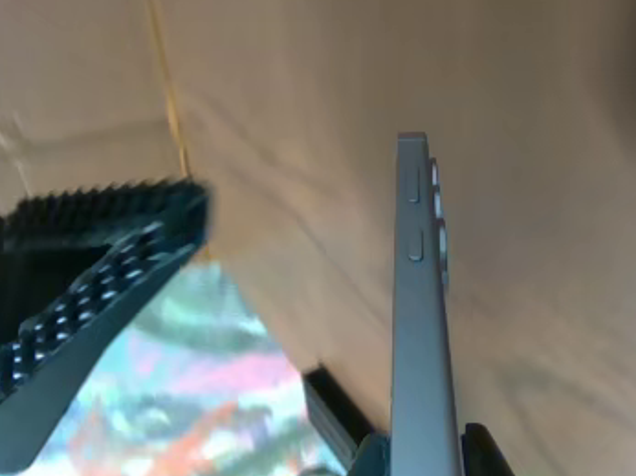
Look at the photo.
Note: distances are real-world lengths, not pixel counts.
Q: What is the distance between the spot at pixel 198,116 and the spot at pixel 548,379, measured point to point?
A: approx. 50.6 cm
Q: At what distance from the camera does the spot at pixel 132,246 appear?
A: approx. 14.2 cm
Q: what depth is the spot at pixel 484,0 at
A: approx. 21.3 cm
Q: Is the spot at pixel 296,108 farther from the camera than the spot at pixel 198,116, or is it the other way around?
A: the spot at pixel 198,116
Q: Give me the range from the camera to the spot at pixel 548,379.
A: approx. 24.5 cm
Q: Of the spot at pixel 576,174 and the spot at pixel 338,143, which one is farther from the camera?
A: the spot at pixel 338,143
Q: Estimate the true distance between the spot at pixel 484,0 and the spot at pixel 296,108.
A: approx. 21.2 cm
